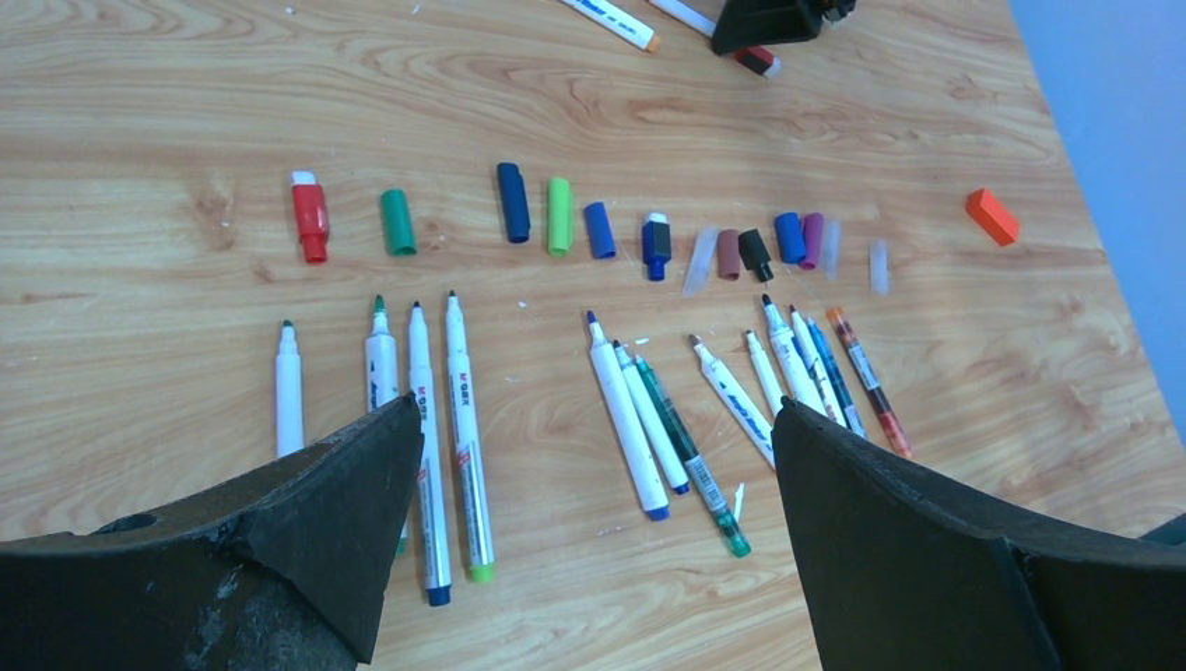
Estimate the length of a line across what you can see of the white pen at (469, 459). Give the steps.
Real size ~ 13.0 cm
Edges: (449, 293), (484, 581)
Size in pixels = sqrt((484 - 449)**2 + (581 - 293)**2) = 290 px
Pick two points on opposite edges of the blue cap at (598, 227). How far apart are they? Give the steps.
Real size ~ 3.2 cm
Edges: (594, 203), (605, 258)
Size in pixels = sqrt((605 - 594)**2 + (258 - 203)**2) = 56 px
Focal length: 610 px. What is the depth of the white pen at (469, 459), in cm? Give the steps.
Depth = focal length * real size / size in pixels = 610 * 13.0 / 290 = 27.3 cm
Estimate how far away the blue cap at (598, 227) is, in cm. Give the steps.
Depth = focal length * real size / size in pixels = 610 * 3.2 / 56 = 34.9 cm
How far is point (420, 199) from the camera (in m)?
0.299
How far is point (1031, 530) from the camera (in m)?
0.075
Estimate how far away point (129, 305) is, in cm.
23.3
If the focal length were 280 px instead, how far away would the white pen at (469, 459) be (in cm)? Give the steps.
Depth = focal length * real size / size in pixels = 280 * 13.0 / 290 = 12.6 cm
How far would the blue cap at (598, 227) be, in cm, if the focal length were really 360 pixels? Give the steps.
Depth = focal length * real size / size in pixels = 360 * 3.2 / 56 = 20.6 cm
